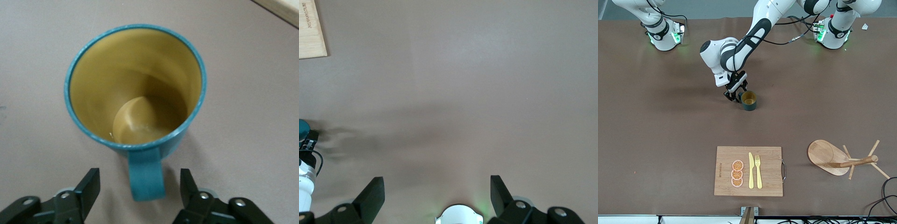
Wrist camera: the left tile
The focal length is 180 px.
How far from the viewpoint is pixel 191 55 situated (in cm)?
11.0

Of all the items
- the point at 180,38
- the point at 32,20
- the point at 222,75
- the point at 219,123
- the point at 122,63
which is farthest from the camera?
the point at 32,20

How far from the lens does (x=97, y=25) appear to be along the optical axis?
10.08 inches

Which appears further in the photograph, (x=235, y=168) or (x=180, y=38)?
(x=235, y=168)

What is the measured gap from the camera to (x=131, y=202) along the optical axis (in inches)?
6.53

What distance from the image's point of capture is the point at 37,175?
7.10 inches

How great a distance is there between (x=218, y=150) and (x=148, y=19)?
0.656ft

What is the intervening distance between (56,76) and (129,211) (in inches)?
7.05

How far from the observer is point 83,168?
180 mm

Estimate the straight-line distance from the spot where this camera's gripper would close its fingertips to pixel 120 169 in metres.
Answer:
0.03

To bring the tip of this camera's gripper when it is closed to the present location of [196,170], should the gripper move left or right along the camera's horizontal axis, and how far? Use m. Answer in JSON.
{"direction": "right", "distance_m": 0.054}

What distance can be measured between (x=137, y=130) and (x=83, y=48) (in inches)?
4.07

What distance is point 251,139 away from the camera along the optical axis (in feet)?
0.60

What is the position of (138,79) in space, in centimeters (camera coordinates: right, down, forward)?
(-1.2, -3.2, 17.3)

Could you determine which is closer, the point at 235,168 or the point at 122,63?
the point at 122,63

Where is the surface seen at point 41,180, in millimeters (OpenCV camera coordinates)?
(-108, 66, 178)

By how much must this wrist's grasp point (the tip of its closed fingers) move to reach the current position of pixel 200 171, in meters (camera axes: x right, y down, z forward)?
(0.058, -0.007, 0.008)

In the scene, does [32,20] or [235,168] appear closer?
[235,168]

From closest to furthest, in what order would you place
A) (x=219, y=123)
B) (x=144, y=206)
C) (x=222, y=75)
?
(x=144, y=206) → (x=219, y=123) → (x=222, y=75)

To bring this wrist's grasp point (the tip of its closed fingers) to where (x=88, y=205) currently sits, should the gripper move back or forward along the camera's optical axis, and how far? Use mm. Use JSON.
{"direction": "back", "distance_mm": 35}

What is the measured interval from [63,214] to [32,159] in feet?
0.42

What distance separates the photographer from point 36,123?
0.20 meters

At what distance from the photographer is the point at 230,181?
0.17 m

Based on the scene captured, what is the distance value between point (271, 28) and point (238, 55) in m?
0.07

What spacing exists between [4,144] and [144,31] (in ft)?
0.63

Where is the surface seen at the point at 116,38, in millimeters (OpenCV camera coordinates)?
(-23, -50, 119)

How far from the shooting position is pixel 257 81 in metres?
0.21
